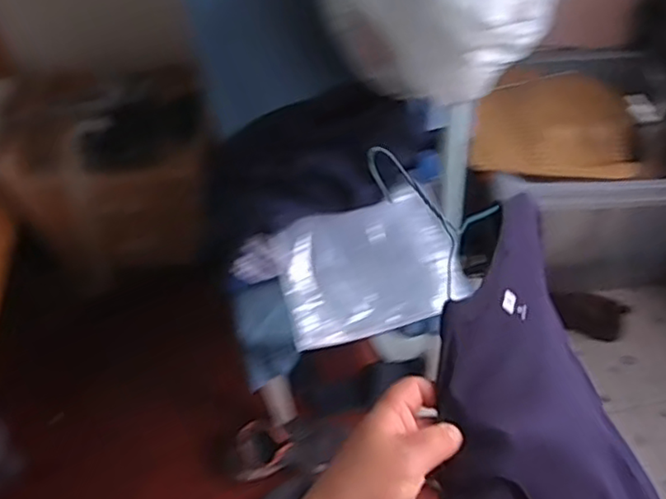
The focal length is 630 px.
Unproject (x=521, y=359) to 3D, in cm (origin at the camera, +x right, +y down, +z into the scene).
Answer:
(15.1, 8.8, 49.6)

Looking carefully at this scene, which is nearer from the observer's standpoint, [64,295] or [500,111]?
[500,111]

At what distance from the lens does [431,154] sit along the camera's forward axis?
1358 millimetres

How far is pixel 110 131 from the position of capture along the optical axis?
1623 mm

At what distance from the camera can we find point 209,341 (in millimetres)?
1856

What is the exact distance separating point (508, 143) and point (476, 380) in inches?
45.41

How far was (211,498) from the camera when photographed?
173.7 centimetres

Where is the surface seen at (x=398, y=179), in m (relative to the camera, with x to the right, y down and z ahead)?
(0.140, -0.147, 1.336)

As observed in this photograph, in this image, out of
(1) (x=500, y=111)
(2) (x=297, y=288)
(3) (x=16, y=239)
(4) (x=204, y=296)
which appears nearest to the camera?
(2) (x=297, y=288)

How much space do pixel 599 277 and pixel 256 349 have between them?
105.4 centimetres

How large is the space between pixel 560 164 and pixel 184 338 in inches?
44.46

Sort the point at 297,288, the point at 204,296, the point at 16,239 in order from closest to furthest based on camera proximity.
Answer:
the point at 297,288 < the point at 16,239 < the point at 204,296

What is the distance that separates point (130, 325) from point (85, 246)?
0.244 m

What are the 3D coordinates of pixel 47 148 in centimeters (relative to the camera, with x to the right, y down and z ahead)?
(-72.9, -25.9, 170.5)

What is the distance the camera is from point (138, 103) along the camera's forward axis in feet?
5.329

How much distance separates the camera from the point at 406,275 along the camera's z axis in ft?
4.212

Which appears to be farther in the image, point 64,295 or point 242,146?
point 64,295

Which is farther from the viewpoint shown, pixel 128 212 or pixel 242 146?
pixel 128 212

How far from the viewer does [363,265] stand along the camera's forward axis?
49.97 inches

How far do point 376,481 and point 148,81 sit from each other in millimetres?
1475

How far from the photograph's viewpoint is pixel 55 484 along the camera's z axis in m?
1.523

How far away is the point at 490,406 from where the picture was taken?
1.383 feet

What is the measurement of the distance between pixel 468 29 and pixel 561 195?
0.573 meters
